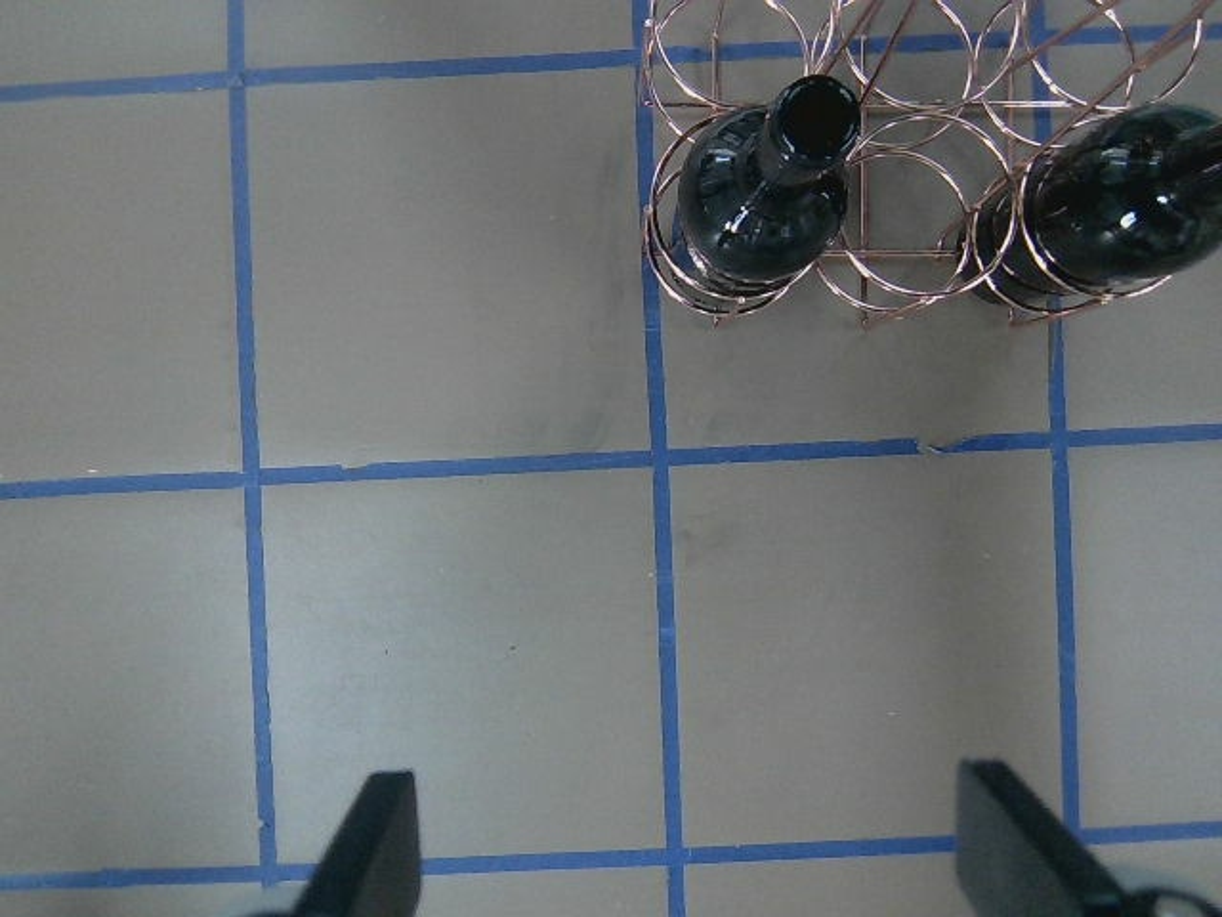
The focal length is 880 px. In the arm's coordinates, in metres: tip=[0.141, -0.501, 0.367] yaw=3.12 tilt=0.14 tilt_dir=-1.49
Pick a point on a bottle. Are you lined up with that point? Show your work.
Bottle: at (745, 247)
Where the gripper would land: (648, 583)
Offset right in the image: about 0.041 m
Offset up in the image: about 0.151 m
Image right, in the arm's axes = (cos(yaw), sin(yaw)) = (cos(3.12), sin(3.12)) = (-1.000, 0.022)
Image up, in the arm's axes = (-sin(yaw), cos(yaw)) = (-0.022, -1.000)
Move = offset right * image right + offset up * image up = 0.041 * (-1.000, 0.022) + 0.151 * (-0.022, -1.000) = (-0.044, -0.150) m
Target = tip + move = (0.141, -0.501) + (-0.044, -0.150) = (0.097, -0.651) m
Distance to move = sqrt((-0.044)^2 + (-0.150)^2) = 0.156 m
Lined up (within 0.02 m)? 0.156 >= 0.02, so no
